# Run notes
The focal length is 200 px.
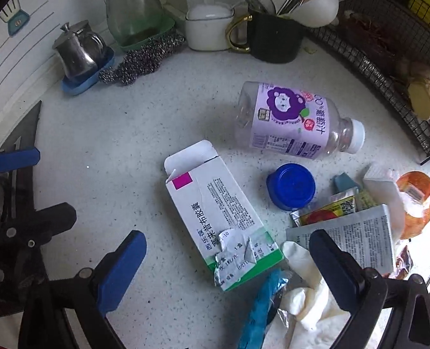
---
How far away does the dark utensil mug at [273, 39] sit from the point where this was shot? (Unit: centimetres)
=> 21.5
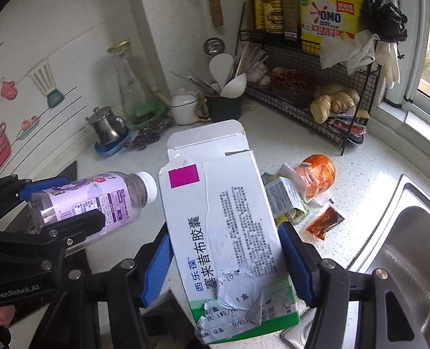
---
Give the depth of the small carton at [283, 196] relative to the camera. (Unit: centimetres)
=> 27.0
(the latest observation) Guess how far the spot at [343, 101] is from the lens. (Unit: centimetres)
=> 32.2
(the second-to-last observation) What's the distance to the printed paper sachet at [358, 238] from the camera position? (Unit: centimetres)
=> 12.5
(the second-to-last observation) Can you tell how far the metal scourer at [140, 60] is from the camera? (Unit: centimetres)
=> 24.7
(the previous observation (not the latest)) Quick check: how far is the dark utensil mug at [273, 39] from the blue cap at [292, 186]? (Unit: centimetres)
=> 20.7
